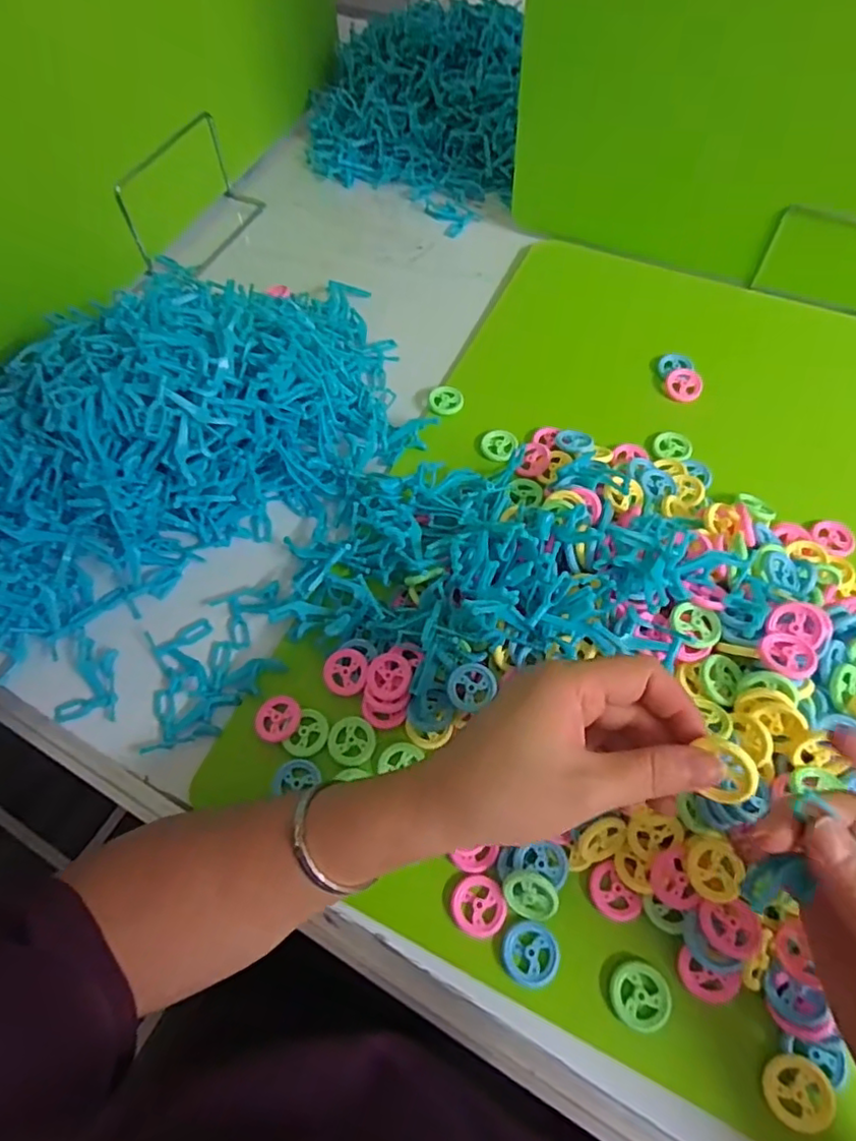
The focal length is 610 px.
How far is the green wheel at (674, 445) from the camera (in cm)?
48.7
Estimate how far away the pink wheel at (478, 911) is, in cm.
33.5
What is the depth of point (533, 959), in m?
0.321
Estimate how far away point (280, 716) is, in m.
0.389
